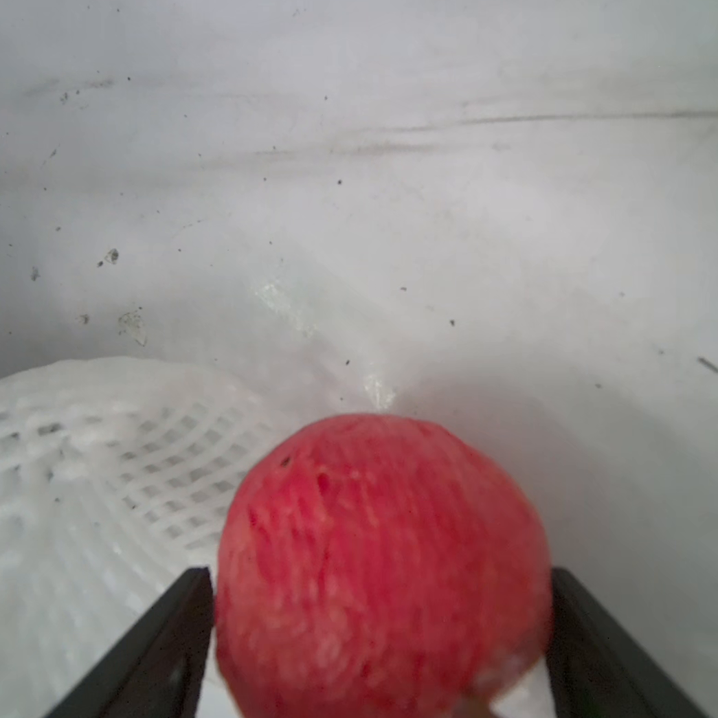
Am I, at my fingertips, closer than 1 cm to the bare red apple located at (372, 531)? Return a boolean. false
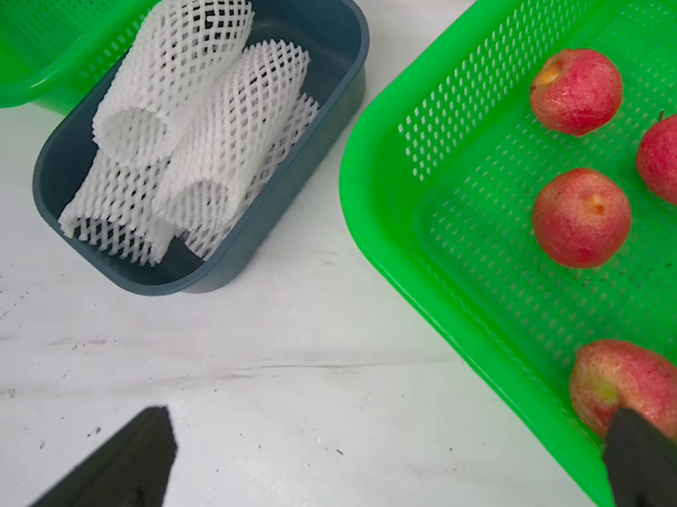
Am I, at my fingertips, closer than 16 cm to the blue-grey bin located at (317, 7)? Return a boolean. false
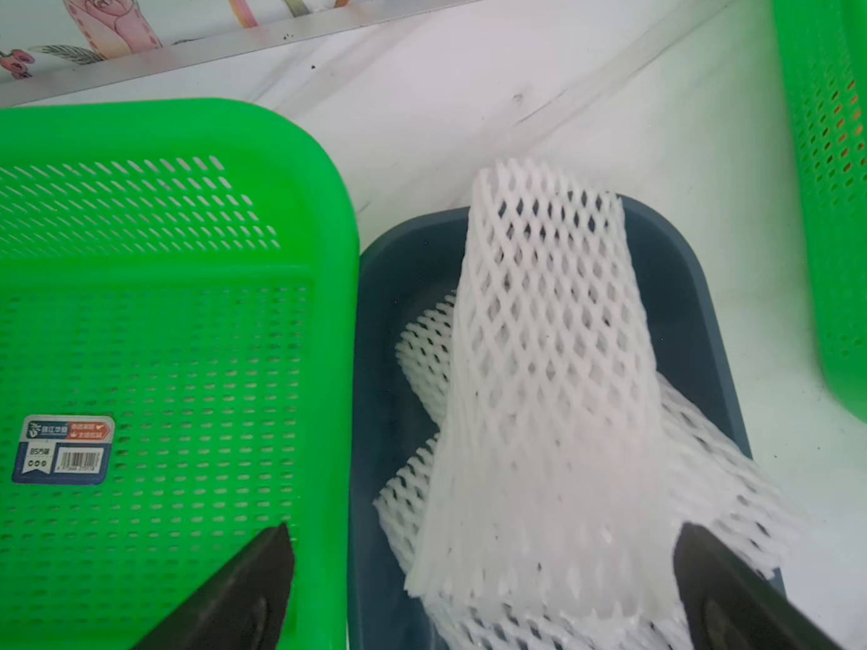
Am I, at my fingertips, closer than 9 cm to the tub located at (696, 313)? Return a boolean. false
